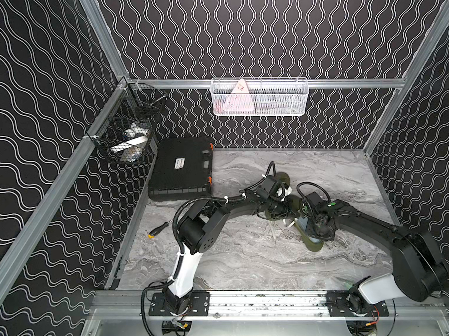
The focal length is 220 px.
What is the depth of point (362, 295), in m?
0.646
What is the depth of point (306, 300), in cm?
77.4
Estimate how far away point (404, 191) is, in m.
0.974
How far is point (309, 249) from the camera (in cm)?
87.7
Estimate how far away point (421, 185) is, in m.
0.864
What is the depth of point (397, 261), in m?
0.453
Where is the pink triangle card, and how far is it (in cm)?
(240, 101), 88.4 cm
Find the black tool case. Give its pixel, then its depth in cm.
(183, 168), 104.9 cm
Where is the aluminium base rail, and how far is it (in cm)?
(308, 304), 77.1 cm
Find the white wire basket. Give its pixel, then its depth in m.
(226, 102), 0.895 m
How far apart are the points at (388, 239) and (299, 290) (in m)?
0.441
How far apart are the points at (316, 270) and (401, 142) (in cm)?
67.3
